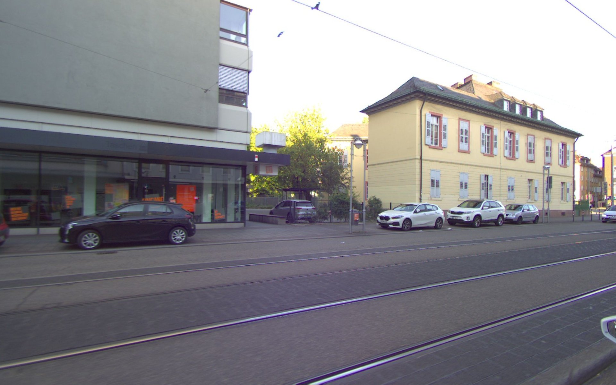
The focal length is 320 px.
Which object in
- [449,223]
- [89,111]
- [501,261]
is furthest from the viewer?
[449,223]

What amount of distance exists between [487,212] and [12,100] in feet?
81.0

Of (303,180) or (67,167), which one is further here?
(303,180)

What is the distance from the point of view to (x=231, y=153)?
14.5 m

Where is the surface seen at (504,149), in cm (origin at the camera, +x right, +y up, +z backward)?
(1789, 397, -2907)

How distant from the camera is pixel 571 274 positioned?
613cm

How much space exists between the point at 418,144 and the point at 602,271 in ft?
58.3

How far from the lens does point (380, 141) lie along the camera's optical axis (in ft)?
85.6

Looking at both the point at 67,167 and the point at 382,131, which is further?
the point at 382,131

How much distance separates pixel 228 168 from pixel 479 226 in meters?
15.1

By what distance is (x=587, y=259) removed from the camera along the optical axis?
25.4ft

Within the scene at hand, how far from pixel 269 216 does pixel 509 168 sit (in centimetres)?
2362

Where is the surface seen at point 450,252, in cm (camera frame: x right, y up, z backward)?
(372, -148, -839)

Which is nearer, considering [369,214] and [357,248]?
[357,248]

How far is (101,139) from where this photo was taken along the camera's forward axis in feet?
39.0

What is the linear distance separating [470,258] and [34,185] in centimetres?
1855

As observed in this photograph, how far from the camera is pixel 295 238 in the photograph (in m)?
12.4

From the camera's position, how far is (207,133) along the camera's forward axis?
51.6ft

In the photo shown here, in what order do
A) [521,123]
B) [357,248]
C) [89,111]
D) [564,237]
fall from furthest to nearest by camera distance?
1. [521,123]
2. [89,111]
3. [564,237]
4. [357,248]

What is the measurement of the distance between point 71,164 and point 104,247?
8.61m

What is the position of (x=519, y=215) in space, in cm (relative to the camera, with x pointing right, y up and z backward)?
(1540, -143, -2328)

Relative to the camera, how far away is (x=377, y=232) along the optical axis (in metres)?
15.5

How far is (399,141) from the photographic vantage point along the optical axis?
2431 cm
